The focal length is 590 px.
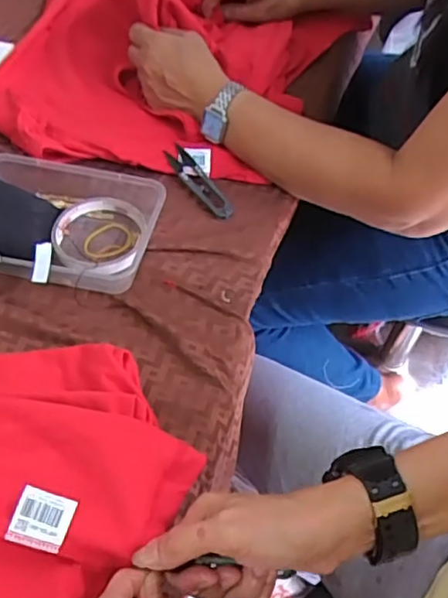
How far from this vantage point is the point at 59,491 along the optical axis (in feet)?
1.202

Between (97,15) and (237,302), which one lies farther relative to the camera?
(97,15)

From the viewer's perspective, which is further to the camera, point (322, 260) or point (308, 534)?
point (322, 260)

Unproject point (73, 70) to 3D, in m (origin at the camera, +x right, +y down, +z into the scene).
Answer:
(-0.166, -0.251, 0.682)

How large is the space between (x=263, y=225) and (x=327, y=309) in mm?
214

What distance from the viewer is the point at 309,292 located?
0.736 m

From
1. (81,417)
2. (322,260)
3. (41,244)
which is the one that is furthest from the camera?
(322,260)

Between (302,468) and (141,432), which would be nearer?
(141,432)

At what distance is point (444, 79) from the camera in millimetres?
594

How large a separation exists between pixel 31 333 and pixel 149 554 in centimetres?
22.8

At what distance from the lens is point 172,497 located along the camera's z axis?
0.392m

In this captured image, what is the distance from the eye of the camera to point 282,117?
58.2 cm

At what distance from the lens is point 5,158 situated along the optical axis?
0.568 m

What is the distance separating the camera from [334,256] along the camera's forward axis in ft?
2.297

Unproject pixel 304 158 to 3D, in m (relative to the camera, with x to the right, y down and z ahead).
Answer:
(0.077, -0.130, 0.566)

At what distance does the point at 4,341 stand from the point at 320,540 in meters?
0.309

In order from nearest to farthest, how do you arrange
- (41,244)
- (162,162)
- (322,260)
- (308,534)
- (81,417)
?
(308,534) < (81,417) < (41,244) < (162,162) < (322,260)

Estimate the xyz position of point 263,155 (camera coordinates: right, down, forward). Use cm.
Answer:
(4.0, -13.9, 59.0)

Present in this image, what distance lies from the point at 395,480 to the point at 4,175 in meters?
0.451

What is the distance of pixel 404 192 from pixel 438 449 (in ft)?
0.844

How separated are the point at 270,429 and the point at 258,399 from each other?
36 millimetres

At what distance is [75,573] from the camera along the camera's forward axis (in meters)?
0.349

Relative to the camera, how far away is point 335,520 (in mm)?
324
